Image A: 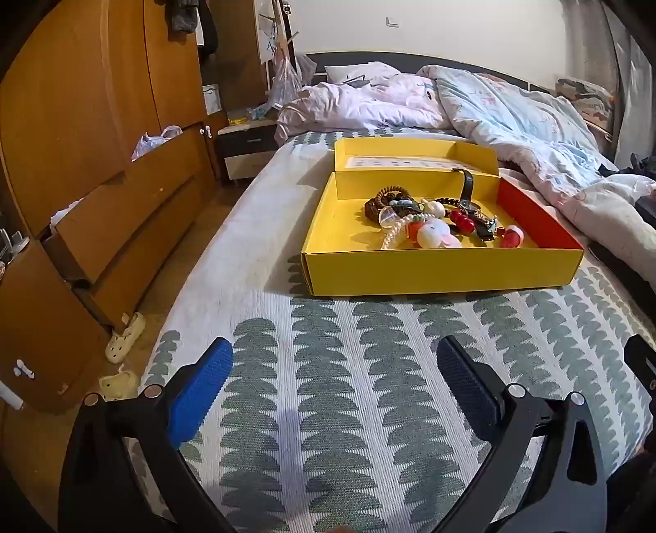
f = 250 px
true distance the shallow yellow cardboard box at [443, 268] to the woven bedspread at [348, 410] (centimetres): 15
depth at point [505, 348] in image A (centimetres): 19
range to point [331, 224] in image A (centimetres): 38
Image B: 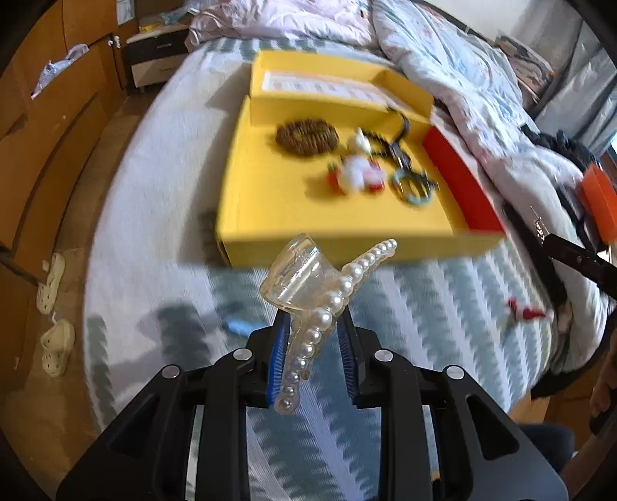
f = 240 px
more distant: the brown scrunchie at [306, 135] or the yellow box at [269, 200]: brown scrunchie
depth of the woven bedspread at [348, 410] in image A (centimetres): 17
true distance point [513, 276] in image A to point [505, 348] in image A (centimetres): 8
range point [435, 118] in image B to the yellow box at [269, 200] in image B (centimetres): 49
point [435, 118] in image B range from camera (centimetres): 46
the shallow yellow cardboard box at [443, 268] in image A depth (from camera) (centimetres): 23
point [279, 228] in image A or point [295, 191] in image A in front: point [279, 228] in image A
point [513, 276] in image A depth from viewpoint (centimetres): 22
